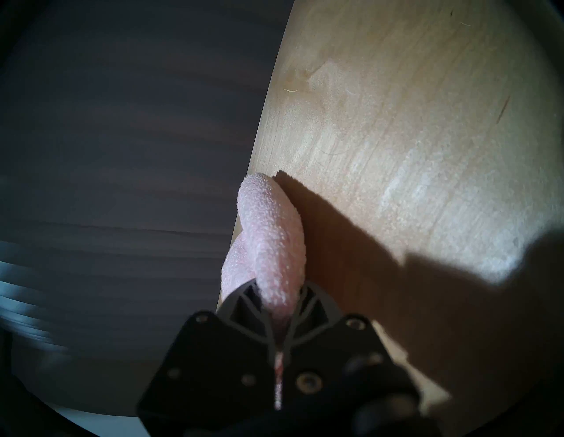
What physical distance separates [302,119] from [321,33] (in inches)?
2.84

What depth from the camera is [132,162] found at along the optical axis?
76.2 centimetres

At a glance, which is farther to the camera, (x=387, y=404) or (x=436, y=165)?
(x=436, y=165)

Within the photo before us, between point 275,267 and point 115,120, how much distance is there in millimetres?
859

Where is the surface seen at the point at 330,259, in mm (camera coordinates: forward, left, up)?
(134, -32, -27)

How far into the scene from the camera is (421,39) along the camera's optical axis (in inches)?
3.03

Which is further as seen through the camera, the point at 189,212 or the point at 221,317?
the point at 189,212

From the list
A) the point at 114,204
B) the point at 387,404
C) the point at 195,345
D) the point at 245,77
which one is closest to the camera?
the point at 387,404

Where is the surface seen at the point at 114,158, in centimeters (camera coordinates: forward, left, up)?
(72.9, 61.6, 21.8)

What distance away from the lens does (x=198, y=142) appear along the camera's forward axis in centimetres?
79.3

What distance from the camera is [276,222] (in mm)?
125

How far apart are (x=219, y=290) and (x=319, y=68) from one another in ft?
4.593

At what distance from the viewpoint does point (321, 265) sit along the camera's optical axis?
141 mm

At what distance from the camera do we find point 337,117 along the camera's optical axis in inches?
5.29

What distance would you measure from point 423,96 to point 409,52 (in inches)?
1.03

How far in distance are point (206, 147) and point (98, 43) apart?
0.506 metres

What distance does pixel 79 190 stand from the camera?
0.754 m

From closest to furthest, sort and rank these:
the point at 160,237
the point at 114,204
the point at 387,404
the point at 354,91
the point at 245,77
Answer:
1. the point at 387,404
2. the point at 354,91
3. the point at 245,77
4. the point at 114,204
5. the point at 160,237

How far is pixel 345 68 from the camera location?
0.418 feet

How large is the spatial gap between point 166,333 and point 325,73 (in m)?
1.928

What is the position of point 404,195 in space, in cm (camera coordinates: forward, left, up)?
(8.8, -5.4, 0.9)

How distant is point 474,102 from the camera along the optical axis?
0.060 m

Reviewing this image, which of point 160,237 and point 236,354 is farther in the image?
point 160,237
